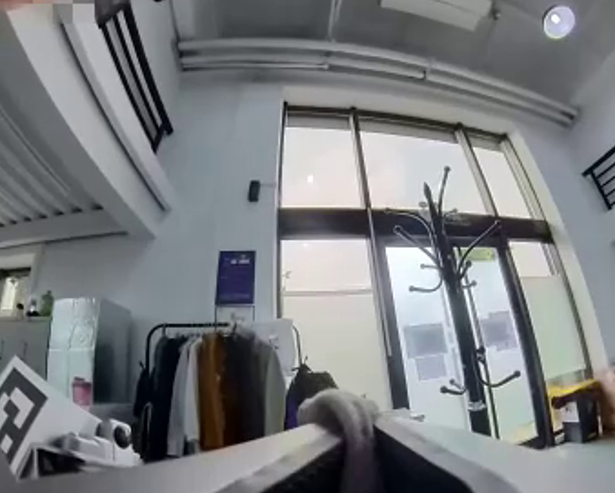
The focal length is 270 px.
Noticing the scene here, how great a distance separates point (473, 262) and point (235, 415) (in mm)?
2637

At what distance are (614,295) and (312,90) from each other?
15.285 ft

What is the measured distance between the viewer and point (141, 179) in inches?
81.32

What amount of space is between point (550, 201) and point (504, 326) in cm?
194.0

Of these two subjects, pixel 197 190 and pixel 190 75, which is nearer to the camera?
pixel 197 190

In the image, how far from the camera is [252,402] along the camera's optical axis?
1.462 metres

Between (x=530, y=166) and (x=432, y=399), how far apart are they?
349.5 centimetres

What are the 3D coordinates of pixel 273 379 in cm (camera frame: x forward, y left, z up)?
(149.0, 21.6, -75.6)

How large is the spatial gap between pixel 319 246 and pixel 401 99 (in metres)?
2.378

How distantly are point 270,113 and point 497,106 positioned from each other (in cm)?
336.7

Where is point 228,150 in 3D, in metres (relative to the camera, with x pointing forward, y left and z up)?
(2.765, 0.803, 0.964)

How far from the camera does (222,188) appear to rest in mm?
2538

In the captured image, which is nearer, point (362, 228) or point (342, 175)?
point (362, 228)

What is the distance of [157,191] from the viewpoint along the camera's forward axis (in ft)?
7.232

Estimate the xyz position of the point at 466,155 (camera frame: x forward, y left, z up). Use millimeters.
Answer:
(3377, -2152, 1341)

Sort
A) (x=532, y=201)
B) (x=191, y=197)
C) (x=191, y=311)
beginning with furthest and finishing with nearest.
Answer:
1. (x=532, y=201)
2. (x=191, y=197)
3. (x=191, y=311)

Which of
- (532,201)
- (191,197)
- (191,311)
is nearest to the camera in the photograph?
(191,311)

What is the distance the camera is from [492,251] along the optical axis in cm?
266.3

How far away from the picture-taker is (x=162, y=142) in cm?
282.1

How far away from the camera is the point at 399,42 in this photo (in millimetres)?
3759

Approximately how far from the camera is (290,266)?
2.553 m

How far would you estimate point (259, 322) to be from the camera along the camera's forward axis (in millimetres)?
1845

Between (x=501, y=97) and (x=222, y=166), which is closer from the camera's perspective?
(x=222, y=166)
